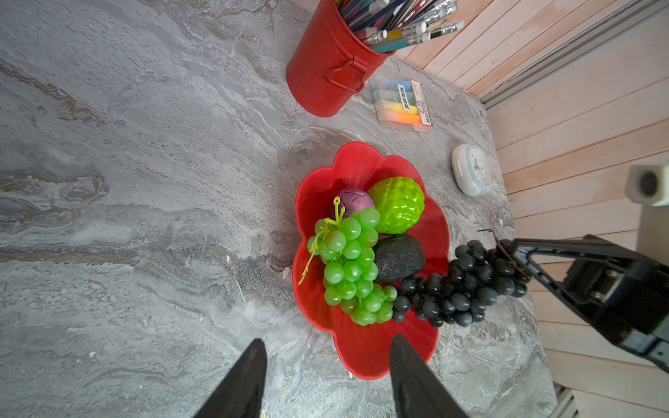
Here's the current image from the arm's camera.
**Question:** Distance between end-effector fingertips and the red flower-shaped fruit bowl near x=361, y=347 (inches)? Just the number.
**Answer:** 7.4

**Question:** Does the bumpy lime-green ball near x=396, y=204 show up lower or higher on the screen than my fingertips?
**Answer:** higher

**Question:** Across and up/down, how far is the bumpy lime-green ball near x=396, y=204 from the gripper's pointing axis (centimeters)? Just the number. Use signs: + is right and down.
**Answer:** (8.4, 2.7)

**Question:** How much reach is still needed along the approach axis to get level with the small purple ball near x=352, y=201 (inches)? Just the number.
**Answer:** 7.1

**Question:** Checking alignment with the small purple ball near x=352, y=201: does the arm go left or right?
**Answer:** right

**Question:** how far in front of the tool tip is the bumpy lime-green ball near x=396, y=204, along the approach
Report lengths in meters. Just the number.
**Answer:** 0.192

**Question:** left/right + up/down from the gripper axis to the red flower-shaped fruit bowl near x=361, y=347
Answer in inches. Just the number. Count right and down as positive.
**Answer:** (1.5, 5.9)

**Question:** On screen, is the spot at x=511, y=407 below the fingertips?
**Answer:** yes

